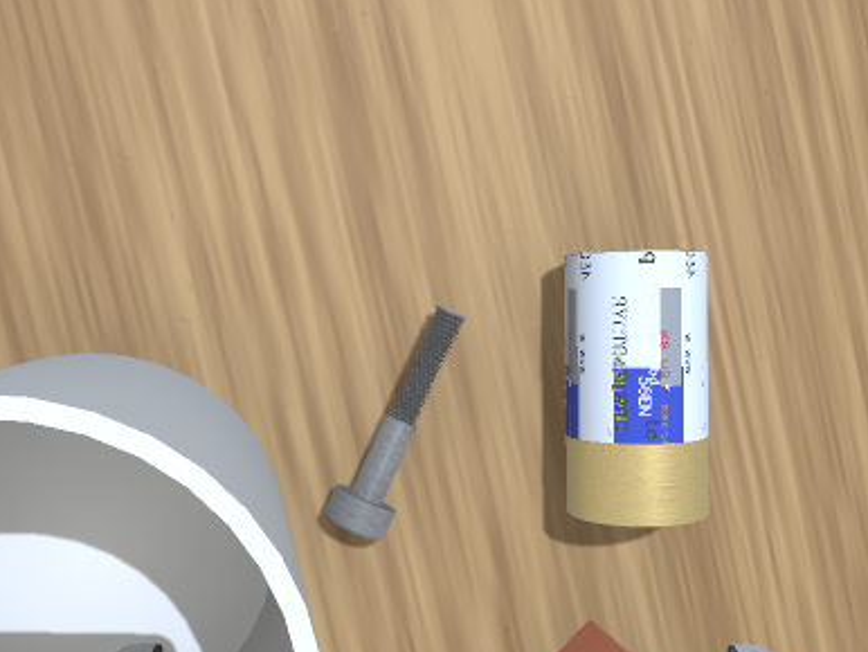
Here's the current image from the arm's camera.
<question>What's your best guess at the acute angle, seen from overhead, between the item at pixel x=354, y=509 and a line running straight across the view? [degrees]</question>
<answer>65°.</answer>
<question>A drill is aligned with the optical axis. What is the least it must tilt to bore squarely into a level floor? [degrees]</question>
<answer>11°.</answer>
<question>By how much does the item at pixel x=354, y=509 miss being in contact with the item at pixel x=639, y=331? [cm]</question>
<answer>2.3 centimeters.</answer>
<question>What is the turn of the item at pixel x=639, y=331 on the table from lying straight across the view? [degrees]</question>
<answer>89°.</answer>
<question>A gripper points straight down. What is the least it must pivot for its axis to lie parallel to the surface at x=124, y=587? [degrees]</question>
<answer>90°.</answer>
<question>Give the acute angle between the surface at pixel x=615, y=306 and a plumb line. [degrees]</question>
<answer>51°.</answer>
